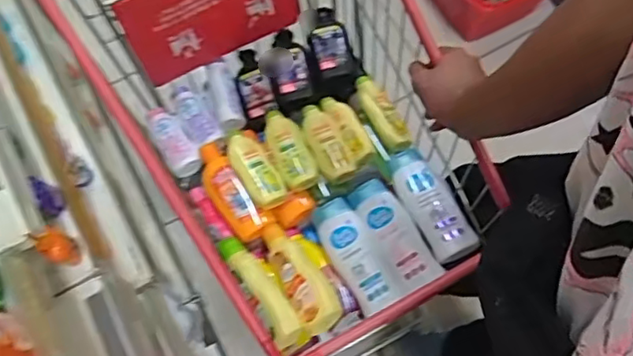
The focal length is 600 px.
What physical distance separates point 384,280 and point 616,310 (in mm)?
485

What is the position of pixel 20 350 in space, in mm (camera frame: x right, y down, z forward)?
(-247, 145, 505)

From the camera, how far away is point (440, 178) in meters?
0.83

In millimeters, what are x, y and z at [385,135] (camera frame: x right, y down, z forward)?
(101, -64, 893)

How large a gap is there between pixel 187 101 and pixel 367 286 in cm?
43.5

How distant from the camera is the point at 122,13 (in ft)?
2.66

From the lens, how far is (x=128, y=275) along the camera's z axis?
0.99m

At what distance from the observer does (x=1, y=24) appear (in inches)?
43.03

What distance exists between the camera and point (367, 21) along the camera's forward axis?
2.889 feet

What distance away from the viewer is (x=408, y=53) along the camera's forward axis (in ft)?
2.74

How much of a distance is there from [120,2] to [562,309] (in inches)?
25.79

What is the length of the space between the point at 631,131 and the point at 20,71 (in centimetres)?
102.4

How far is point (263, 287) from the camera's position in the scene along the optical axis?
2.634 ft

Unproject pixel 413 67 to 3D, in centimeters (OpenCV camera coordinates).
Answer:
(11.3, -12.9, 70.2)

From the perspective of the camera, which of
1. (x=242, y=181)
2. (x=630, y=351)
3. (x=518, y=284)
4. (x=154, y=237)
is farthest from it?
(x=154, y=237)

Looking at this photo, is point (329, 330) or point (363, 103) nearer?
point (329, 330)

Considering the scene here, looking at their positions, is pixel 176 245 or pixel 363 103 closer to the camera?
pixel 363 103

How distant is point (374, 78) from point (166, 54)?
0.32 metres

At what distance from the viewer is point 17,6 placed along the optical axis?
1164 millimetres

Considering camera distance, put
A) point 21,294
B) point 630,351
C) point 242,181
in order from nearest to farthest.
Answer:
1. point 630,351
2. point 21,294
3. point 242,181

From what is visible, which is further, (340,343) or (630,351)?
(340,343)

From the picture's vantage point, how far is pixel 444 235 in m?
0.80

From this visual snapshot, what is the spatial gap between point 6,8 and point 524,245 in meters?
1.06
